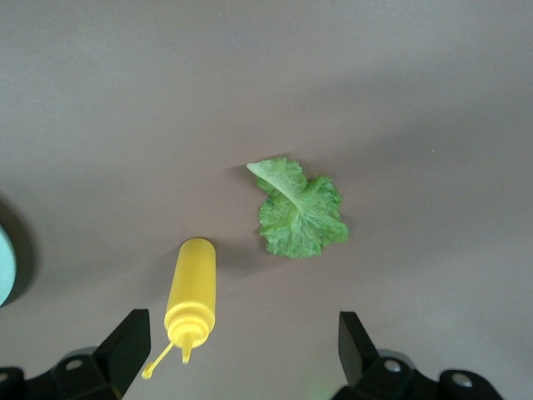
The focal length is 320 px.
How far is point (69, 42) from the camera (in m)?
0.325
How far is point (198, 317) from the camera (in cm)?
29.8
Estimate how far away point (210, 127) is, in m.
0.375
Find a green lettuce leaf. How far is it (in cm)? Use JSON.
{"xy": [301, 222], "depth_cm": 41.9}
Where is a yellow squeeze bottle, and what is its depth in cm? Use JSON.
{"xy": [189, 317], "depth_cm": 29.5}
